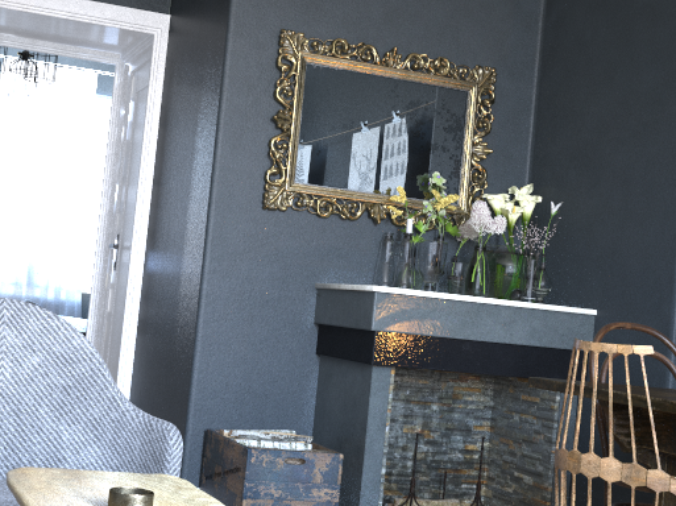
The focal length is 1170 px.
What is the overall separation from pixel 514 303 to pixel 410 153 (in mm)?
892

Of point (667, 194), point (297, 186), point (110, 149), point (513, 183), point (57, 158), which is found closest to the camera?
point (667, 194)

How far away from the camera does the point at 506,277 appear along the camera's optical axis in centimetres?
503

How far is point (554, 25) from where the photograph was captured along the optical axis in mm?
5365

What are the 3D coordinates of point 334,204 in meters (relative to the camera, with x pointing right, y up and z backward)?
(-0.02, 0.21, -5.02)

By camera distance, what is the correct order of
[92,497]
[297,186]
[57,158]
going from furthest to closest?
[57,158]
[297,186]
[92,497]

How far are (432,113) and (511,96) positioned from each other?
0.43 metres

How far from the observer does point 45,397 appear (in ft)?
8.69

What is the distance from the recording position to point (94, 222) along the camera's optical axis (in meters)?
10.8

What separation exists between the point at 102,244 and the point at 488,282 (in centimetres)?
266

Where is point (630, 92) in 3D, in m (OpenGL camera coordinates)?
(1.18, 0.65, -4.78)

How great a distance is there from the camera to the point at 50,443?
264 cm

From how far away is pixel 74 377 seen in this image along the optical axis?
8.74ft

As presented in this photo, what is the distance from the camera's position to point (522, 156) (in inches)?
213

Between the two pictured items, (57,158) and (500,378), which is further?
(57,158)

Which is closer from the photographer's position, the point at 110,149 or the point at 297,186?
the point at 297,186

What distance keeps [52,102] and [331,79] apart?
576cm

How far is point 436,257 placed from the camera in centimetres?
498

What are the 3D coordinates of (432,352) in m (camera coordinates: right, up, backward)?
(0.37, -0.39, -4.57)

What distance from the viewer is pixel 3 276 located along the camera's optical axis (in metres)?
9.98

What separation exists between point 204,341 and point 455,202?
1301mm

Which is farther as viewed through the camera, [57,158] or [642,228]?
[57,158]

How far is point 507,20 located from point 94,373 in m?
3.32
